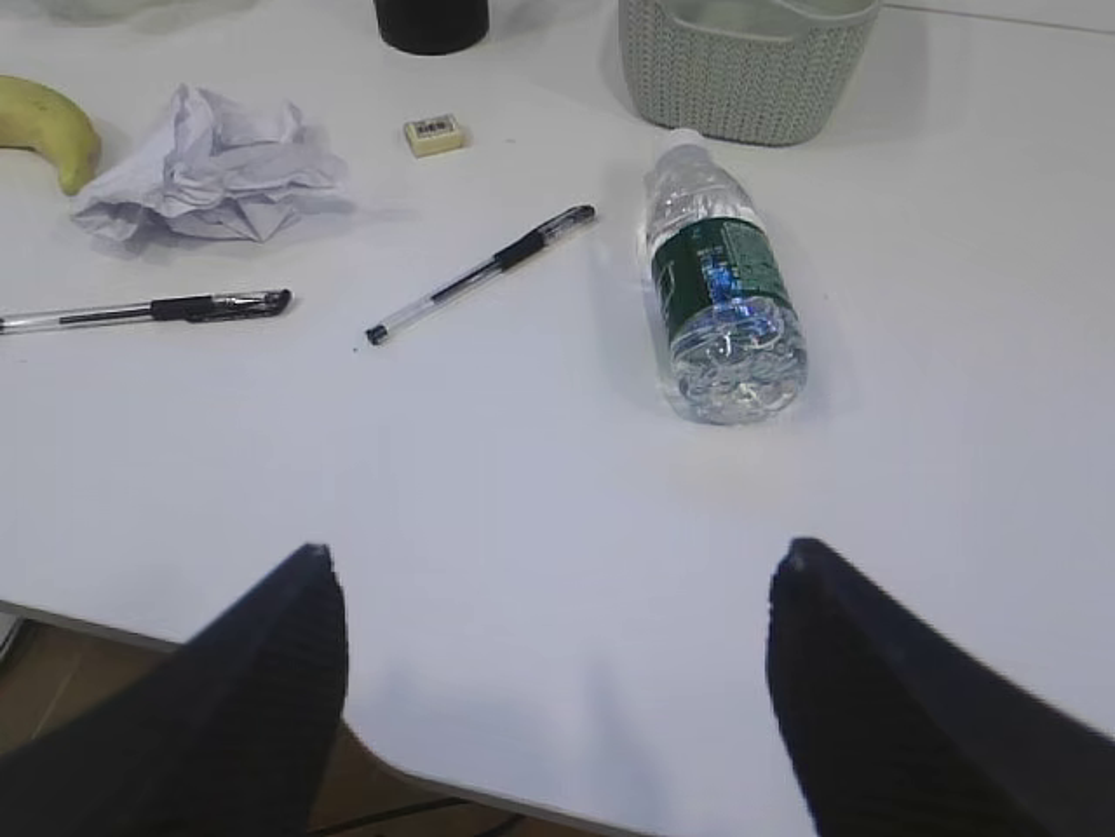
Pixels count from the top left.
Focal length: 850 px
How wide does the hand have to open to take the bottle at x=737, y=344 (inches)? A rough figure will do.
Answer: 2
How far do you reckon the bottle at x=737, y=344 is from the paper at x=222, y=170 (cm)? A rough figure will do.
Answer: 27
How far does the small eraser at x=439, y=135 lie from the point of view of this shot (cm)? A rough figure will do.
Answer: 52
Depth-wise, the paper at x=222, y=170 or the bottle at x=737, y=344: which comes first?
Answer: bottle
